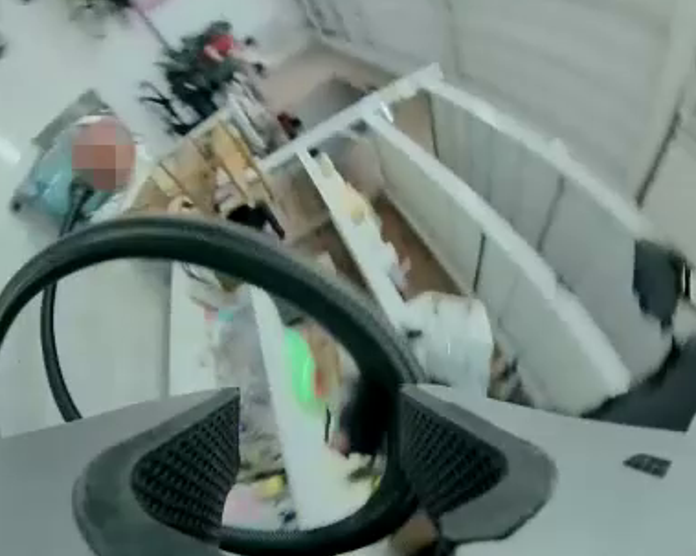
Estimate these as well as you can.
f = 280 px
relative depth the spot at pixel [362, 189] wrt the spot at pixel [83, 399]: 1.42 m
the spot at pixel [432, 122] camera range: 1.64 m
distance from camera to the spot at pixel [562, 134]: 1.79 m
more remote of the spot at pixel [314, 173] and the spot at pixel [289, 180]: The spot at pixel [289, 180]
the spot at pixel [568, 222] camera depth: 1.05 m
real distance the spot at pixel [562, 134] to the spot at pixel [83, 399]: 3.23 m
